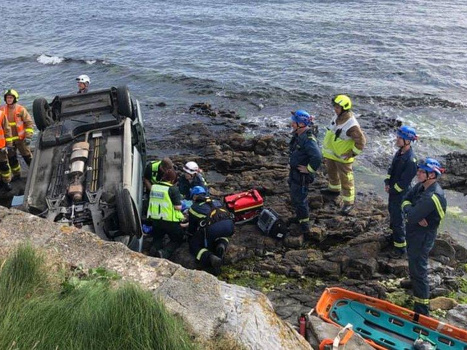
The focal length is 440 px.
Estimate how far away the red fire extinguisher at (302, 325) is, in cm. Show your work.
Opposite edges: (302, 313), (301, 335)
Physical span ~ 25.4 cm
Span in the image = sqrt((302 - 301)**2 + (335 - 313)**2) = 22 px
Depth = focal length * physical span / span in the image = 440 * 25.4 / 22 = 508.0 cm
